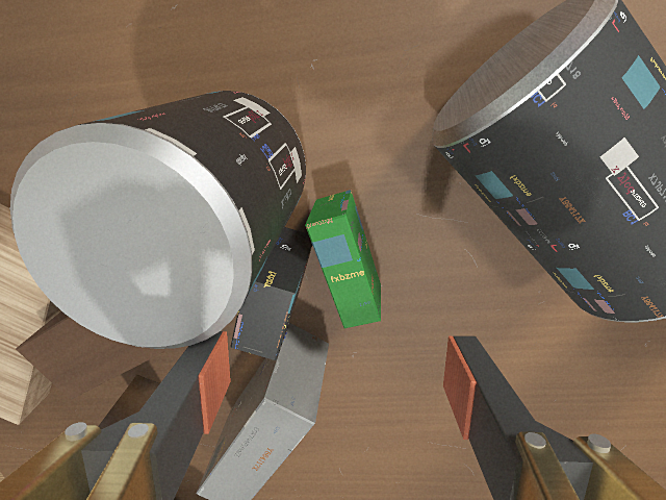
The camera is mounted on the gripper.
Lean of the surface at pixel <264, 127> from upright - 0 degrees
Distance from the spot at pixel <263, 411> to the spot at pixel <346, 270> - 8.2 centimeters
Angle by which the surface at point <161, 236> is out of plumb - 90 degrees
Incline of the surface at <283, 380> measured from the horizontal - 90 degrees
